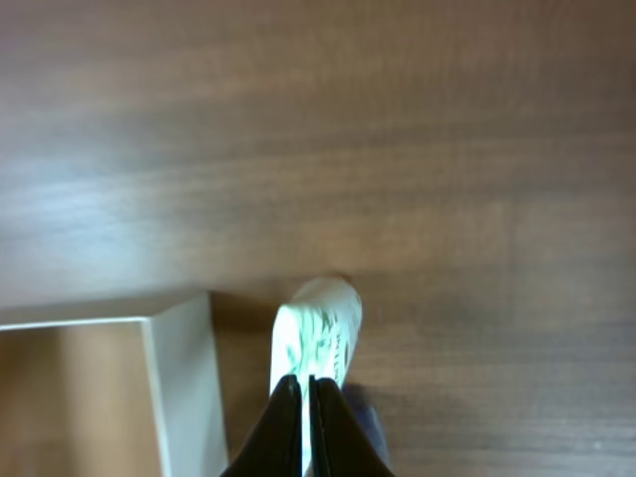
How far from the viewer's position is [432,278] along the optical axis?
33.4 cm

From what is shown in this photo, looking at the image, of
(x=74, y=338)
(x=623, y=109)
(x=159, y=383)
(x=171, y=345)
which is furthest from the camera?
(x=74, y=338)

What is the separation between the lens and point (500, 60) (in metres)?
0.33

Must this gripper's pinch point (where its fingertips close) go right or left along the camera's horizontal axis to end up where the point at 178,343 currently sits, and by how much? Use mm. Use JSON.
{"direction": "left", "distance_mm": 90}

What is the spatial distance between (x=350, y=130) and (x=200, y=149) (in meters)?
0.12

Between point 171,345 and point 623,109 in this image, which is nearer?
point 171,345

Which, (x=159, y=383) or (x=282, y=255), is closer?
(x=159, y=383)

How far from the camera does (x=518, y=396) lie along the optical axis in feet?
1.09

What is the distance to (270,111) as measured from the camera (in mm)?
341

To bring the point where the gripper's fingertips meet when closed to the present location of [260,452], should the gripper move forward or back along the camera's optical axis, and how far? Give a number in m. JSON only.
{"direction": "back", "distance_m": 0.034}

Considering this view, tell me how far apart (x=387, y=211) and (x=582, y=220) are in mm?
147

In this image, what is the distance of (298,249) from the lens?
0.34 metres

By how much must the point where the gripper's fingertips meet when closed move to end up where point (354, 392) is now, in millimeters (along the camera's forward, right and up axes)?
(246, 30, -88)

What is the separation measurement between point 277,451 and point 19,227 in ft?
1.29

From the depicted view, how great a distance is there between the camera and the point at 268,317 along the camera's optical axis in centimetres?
34.5

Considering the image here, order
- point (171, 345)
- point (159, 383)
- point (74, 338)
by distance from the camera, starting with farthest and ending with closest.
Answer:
point (74, 338) → point (171, 345) → point (159, 383)

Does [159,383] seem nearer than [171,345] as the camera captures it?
Yes

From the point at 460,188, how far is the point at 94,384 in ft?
1.11

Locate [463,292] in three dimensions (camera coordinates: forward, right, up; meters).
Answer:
(0.332, 0.112, -0.041)

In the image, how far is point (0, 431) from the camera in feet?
1.11

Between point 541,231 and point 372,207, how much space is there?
0.13 metres

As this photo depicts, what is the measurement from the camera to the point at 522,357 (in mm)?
330

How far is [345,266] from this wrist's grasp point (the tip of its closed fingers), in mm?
246

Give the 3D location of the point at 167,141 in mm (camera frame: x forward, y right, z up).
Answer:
(349, -123, 79)

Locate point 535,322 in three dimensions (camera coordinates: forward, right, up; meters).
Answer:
(0.329, 0.167, -0.064)

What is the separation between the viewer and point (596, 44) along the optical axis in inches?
12.62

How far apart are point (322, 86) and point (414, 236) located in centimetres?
13.7
